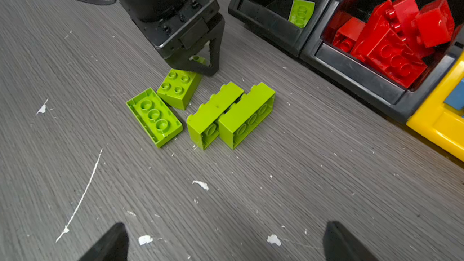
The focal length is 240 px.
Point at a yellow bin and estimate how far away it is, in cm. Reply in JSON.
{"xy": [436, 122], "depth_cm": 21.4}
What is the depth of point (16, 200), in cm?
22.1
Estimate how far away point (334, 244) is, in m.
0.090
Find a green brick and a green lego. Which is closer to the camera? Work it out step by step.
Green brick: at (157, 119), depth ~ 25.5 cm
Green lego: at (203, 128), depth ~ 22.7 cm
Comparison: 22.7 < 25.5
Closer to the camera: green lego
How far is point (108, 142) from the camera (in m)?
0.254
